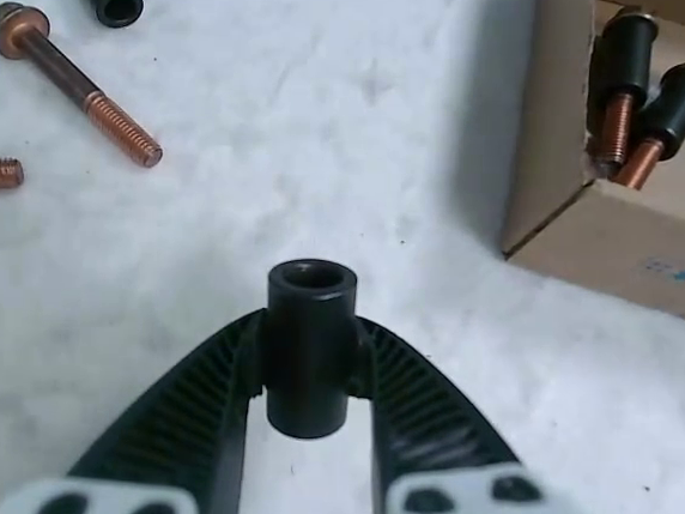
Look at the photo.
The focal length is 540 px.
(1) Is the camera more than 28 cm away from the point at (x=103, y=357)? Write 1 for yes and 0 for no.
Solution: 0
